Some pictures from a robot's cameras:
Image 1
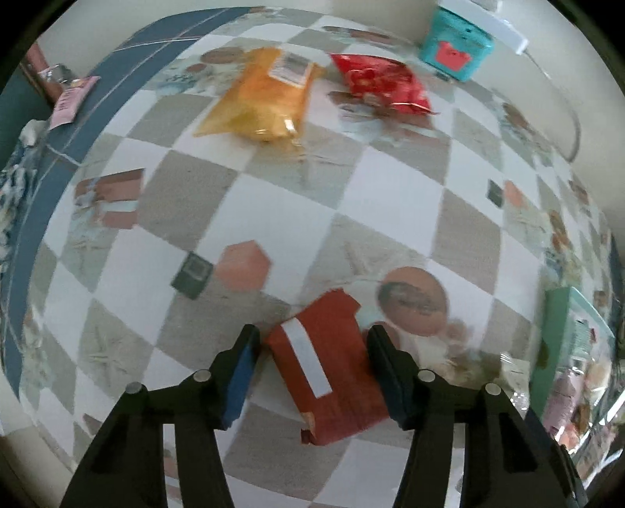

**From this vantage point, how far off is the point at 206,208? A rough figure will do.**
133 millimeters.

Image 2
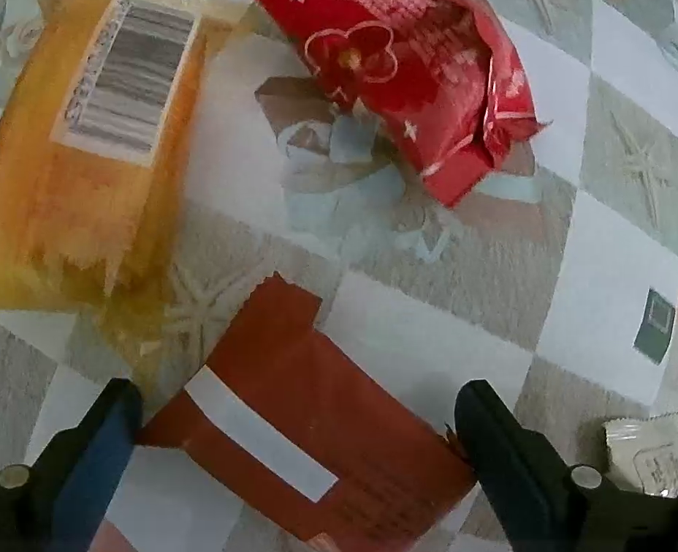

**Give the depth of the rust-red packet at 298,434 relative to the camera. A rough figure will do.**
90 millimeters.

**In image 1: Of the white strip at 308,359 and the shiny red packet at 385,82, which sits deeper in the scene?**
The shiny red packet.

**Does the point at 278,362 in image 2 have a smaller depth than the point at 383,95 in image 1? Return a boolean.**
True

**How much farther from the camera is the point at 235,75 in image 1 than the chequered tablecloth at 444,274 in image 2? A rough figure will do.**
28 millimeters.

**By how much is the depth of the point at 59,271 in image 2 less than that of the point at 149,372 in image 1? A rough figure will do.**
31 millimeters.

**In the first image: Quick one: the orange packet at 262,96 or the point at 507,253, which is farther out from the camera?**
The point at 507,253.

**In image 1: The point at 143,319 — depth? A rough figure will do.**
118 millimeters.

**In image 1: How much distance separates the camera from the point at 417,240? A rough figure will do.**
140 millimeters.

